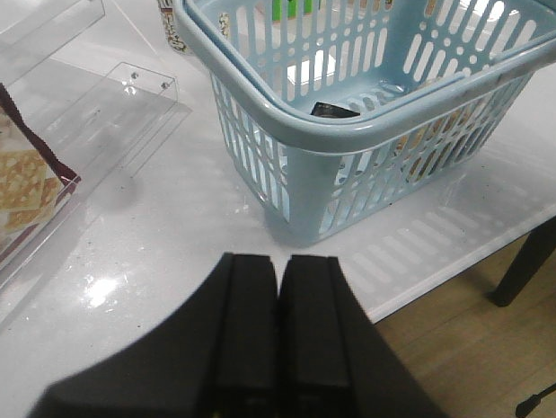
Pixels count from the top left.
(1) Tell me the distance between the spot at pixel x=17, y=222 and the glossy white table @ x=154, y=224.
Solution: 11.8 cm
(2) How far from the camera would you say the glossy white table @ x=154, y=224 is?
Solution: 44.3 cm
(3) Give me the range from the camera to the spot at pixel x=304, y=295.
Solution: 9.6 cm
(4) So how far away from us is the spot at pixel x=17, y=222 in this picture?
Solution: 39.8 cm
(5) Guess how far the spot at pixel x=18, y=135 is from the lens.
Solution: 38.6 cm
(6) How far do you reckon the cracker packet @ x=20, y=184 is from the spot at pixel x=18, y=135?
Solution: 4.3 cm
